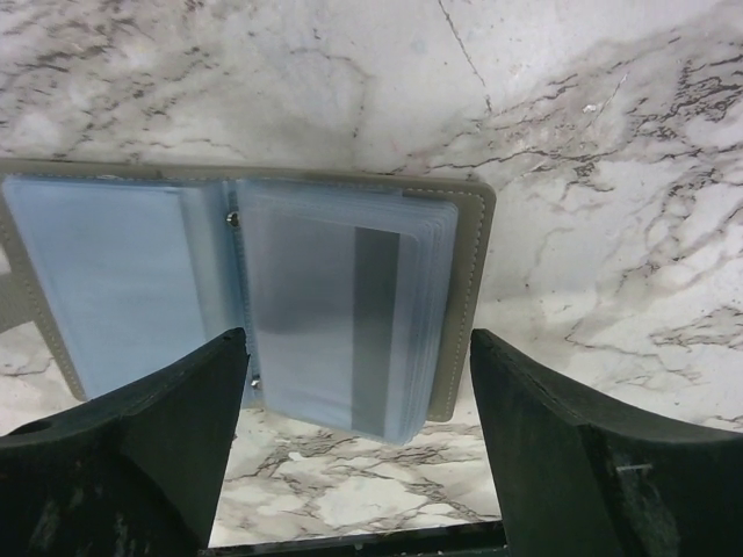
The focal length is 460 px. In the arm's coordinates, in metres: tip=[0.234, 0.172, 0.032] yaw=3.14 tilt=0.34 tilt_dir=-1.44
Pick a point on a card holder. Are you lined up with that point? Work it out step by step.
Card holder: at (331, 272)
Where the gripper would land: (357, 339)
Error right in the image: about -0.008 m
Error up in the image: about 0.024 m
Image right, in the arm's axes = (cos(yaw), sin(yaw)) = (cos(3.14), sin(3.14)) = (-1.000, 0.002)
Image up, in the arm's axes = (-sin(yaw), cos(yaw)) = (-0.002, -1.000)
Move = error right * image right + error up * image up = -0.008 * (-1.000, 0.002) + 0.024 * (-0.002, -1.000) = (0.008, -0.024) m
New position = tip + move = (0.234, 0.172) + (0.008, -0.024) = (0.242, 0.148) m
Distance to move = sqrt(0.008^2 + (-0.024)^2) = 0.025 m
Lined up (within 0.02 m)? 0.025 >= 0.02, so no
